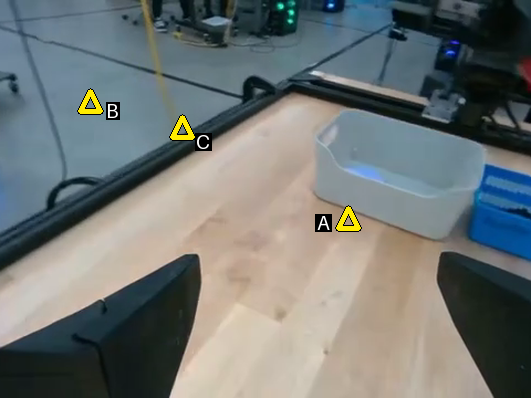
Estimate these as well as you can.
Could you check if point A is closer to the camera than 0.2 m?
no
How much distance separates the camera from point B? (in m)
Depth: 2.70 m.
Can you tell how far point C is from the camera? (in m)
About 2.44 m from the camera.
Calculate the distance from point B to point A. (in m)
Just about 2.76 m.
